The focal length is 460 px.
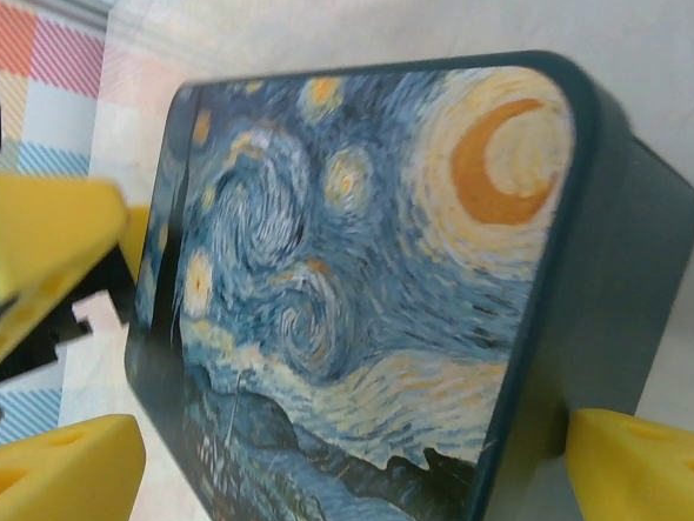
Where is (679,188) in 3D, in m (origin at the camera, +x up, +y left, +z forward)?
(0.016, -0.073, 0.100)

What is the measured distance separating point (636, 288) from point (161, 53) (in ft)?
1.529

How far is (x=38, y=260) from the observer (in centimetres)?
11.3

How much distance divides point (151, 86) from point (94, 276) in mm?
303

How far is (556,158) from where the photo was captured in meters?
0.068

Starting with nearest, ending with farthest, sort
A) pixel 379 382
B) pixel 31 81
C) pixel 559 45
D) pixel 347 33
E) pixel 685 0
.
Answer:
pixel 379 382
pixel 685 0
pixel 559 45
pixel 347 33
pixel 31 81

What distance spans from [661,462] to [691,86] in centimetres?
10.1

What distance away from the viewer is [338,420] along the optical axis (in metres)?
0.098

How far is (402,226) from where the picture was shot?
0.293ft

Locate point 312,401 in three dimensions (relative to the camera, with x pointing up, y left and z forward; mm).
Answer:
(-32, 8, 104)

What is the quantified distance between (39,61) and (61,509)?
76.0cm

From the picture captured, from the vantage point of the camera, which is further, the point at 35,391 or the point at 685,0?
the point at 35,391

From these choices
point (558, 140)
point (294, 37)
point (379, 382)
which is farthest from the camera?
point (294, 37)

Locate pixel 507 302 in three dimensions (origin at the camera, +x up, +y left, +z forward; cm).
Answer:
(-0.7, -2.5, 7.2)

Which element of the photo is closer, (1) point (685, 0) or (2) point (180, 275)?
(1) point (685, 0)

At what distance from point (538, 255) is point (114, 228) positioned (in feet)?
0.363

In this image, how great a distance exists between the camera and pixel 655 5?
128 millimetres

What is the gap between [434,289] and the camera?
3.25 inches

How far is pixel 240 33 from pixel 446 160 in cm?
28.7

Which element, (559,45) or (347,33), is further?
(347,33)

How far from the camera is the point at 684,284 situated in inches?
4.60

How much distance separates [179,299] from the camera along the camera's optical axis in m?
0.166

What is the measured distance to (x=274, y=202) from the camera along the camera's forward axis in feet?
0.404
